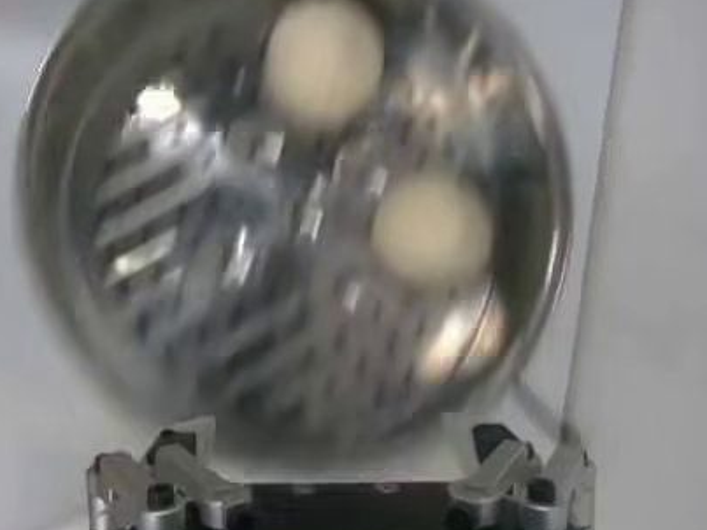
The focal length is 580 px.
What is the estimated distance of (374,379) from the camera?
379mm

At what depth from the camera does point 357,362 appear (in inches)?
14.83

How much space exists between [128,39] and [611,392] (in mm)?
503

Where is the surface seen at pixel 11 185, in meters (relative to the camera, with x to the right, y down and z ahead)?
(-0.290, -0.068, 0.468)

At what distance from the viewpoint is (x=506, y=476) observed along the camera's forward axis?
0.17 metres

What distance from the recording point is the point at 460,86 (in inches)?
15.02

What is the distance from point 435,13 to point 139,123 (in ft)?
0.63

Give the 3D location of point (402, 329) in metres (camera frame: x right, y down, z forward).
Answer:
(0.032, 0.043, 0.386)

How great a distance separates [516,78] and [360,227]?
130 mm

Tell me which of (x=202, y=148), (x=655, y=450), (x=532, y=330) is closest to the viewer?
(x=532, y=330)

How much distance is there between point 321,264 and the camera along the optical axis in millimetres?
377

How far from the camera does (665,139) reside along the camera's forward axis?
0.56 meters

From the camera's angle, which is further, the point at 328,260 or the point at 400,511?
the point at 328,260

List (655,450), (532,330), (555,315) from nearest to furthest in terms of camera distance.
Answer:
(532,330) → (655,450) → (555,315)

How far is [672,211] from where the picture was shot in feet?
1.77

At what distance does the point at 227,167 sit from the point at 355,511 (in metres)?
0.26

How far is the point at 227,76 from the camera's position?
372mm

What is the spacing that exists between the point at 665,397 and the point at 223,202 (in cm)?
41.1

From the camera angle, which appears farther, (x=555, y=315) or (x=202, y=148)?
(x=555, y=315)

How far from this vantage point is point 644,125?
0.59 metres

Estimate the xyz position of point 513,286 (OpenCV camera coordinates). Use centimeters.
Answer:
(9.4, 1.3, 35.3)

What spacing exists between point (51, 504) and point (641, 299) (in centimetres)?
55.0
